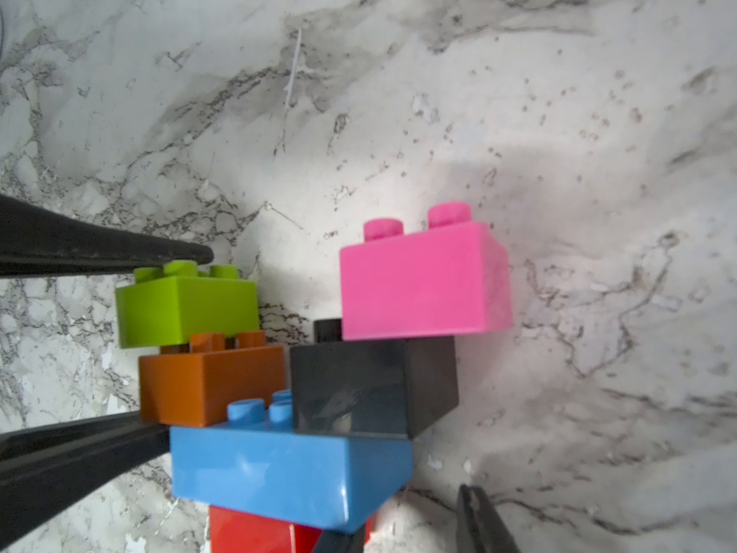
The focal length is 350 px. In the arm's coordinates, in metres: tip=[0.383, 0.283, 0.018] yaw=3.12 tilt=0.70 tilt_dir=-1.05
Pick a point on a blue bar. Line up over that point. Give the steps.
Blue bar: at (278, 467)
Going straight down, the gripper lands at: (418, 499)
Offset right in the image ≈ -0.022 m
Offset up in the image ≈ 0.015 m
Image right, in the arm's axes = (cos(yaw), sin(yaw)) = (cos(3.12), sin(3.12)) = (-1.000, 0.022)
Image up, in the arm's axes = (-sin(yaw), cos(yaw)) = (-0.022, -1.000)
Move = offset right × image right + offset up × image up = -0.022 × (-1.000, 0.022) + 0.015 × (-0.022, -1.000) = (0.022, -0.015) m
Target = tip + move = (0.383, 0.283) + (0.022, -0.015) = (0.405, 0.268) m
Length of the move = √(0.022² + (-0.015)²) = 0.027 m
Lined up to begin with (within 0.02 m)? 0.027 ≥ 0.02, so no
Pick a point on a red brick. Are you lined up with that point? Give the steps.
Red brick: at (246, 549)
Going straight down, the gripper lands at: (418, 499)
Offset right in the image ≈ -0.040 m
Offset up in the image ≈ -0.010 m
Image right, in the arm's axes = (cos(yaw), sin(yaw)) = (cos(3.12), sin(3.12)) = (-1.000, 0.022)
Image up, in the arm's axes = (-sin(yaw), cos(yaw)) = (-0.022, -1.000)
Move = offset right × image right + offset up × image up = -0.040 × (-1.000, 0.022) + (-0.010) × (-0.022, -1.000) = (0.040, 0.009) m
Target = tip + move = (0.383, 0.283) + (0.040, 0.009) = (0.423, 0.292) m
Length of the move = √(0.040² + 0.009²) = 0.041 m
Lined up (within 0.02 m)? 0.041 ≥ 0.02, so no
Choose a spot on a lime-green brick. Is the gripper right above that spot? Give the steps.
Lime-green brick: at (186, 309)
Going straight down, the gripper lands at: (418, 499)
Offset right in the image ≈ -0.062 m
Offset up in the image ≈ 0.052 m
Image right, in the arm's axes = (cos(yaw), sin(yaw)) = (cos(3.12), sin(3.12)) = (-1.000, 0.022)
Image up, in the arm's axes = (-sin(yaw), cos(yaw)) = (-0.022, -1.000)
Move = offset right × image right + offset up × image up = -0.062 × (-1.000, 0.022) + 0.052 × (-0.022, -1.000) = (0.061, -0.053) m
Target = tip + move = (0.383, 0.283) + (0.061, -0.053) = (0.444, 0.230) m
Length of the move = √(0.061² + (-0.053)²) = 0.081 m
Lined up (within 0.02 m)? 0.081 ≥ 0.02, so no
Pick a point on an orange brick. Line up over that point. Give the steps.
Orange brick: at (201, 380)
Going straight down, the gripper lands at: (418, 499)
Offset right in the image ≈ -0.052 m
Offset up in the image ≈ 0.032 m
Image right, in the arm's axes = (cos(yaw), sin(yaw)) = (cos(3.12), sin(3.12)) = (-1.000, 0.022)
Image up, in the arm's axes = (-sin(yaw), cos(yaw)) = (-0.022, -1.000)
Move = offset right × image right + offset up × image up = -0.052 × (-1.000, 0.022) + 0.032 × (-0.022, -1.000) = (0.051, -0.033) m
Target = tip + move = (0.383, 0.283) + (0.051, -0.033) = (0.434, 0.250) m
Length of the move = √(0.051² + (-0.033)²) = 0.061 m
Lined up to begin with (within 0.02 m)? 0.061 ≥ 0.02, so no
